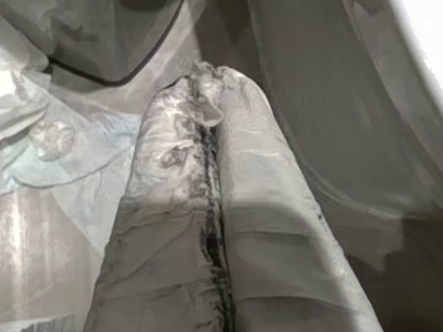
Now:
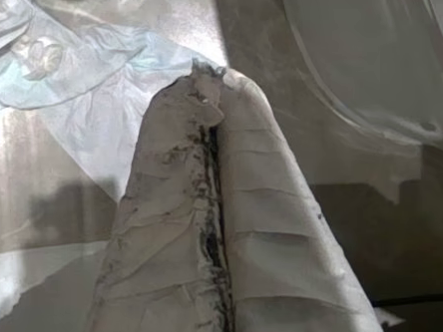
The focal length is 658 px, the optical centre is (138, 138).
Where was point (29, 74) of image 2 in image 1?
[44, 155]
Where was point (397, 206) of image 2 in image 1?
[384, 277]
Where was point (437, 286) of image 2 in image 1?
out of view
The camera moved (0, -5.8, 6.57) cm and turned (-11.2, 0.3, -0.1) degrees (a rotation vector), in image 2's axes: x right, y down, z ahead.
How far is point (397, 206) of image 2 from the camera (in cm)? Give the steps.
Same point in image 1: (384, 277)
Lens distortion: small
Without the rotation = (384, 277) rotated by (11.2, -0.3, 0.1) degrees = (375, 147)
Disparity in y = 147 - 206 = -59 px
Pixels from centre = 147 - 138 = 9 px
Depth = (focal length × move down - pixels from centre × move ahead) / disparity = (658 × (-5.8) - 9 × 6.57) / (-59) = (-3816.4 - 59.13) / (-59) = -3875.53 / (-59) = 65.7 cm
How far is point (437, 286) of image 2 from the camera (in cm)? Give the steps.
Same point in image 1: out of view, so can't triangulate
Depth ≈ 64.7 cm
